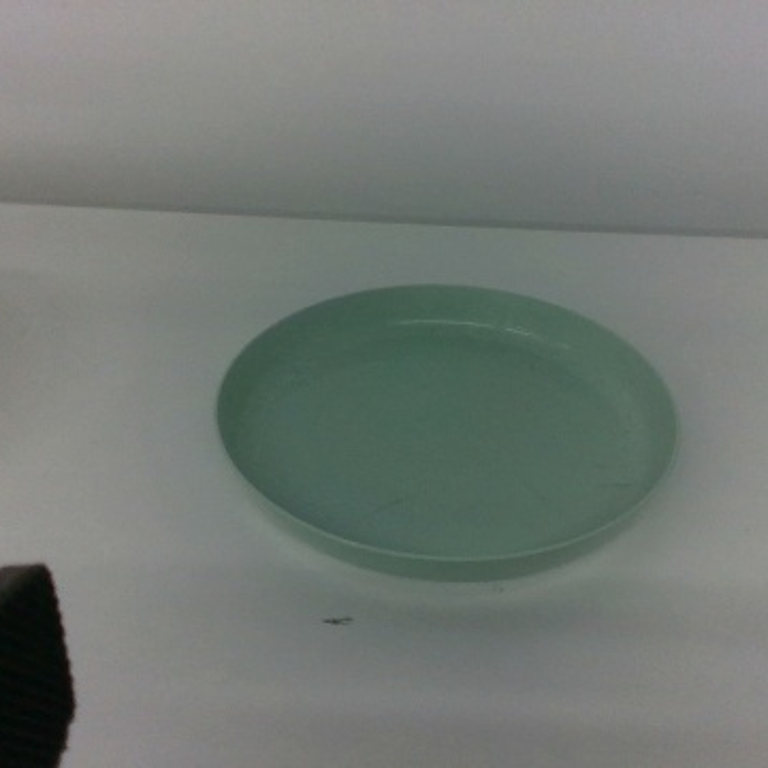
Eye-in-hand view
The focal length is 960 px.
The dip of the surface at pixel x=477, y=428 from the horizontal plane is 1°.
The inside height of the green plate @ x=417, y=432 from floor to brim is 1.4 centimetres.
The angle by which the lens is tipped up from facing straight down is 55°.
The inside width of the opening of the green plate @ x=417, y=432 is 17.6 centimetres.
